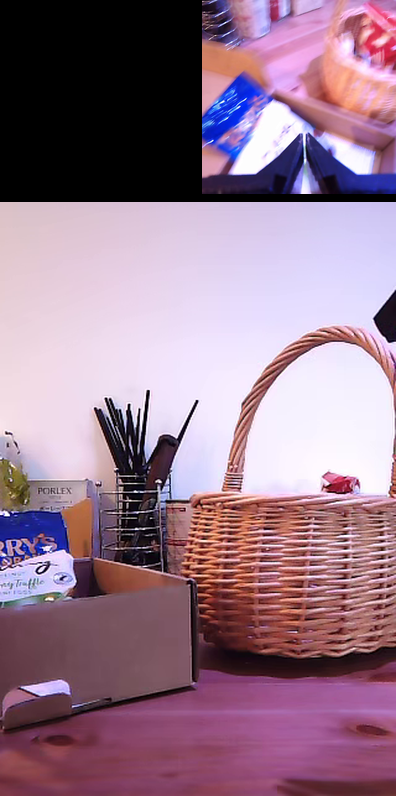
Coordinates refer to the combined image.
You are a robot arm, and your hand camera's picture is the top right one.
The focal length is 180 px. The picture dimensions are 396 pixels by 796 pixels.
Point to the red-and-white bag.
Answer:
(382, 34)

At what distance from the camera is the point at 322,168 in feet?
0.271

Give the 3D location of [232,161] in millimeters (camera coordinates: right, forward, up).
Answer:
(-83, 230, -82)

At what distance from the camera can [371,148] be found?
0.293m

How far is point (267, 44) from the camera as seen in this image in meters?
0.443

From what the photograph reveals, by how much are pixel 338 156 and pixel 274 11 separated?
40.2 cm

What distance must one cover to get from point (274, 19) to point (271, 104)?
32.5 cm

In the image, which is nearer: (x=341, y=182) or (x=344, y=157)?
(x=341, y=182)

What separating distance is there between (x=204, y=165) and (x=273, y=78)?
208 mm

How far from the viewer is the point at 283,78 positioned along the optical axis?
0.381 meters

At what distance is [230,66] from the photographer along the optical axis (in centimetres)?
31.4

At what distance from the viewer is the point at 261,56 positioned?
16.46 inches

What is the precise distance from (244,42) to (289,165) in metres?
0.414

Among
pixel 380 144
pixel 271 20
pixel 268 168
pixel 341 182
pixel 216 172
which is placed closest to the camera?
pixel 341 182

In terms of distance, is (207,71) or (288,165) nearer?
(288,165)

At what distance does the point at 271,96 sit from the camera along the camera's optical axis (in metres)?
0.275

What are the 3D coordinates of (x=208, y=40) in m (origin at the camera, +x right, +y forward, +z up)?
(-0.203, 0.417, 0.128)

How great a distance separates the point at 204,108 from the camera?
0.277 metres
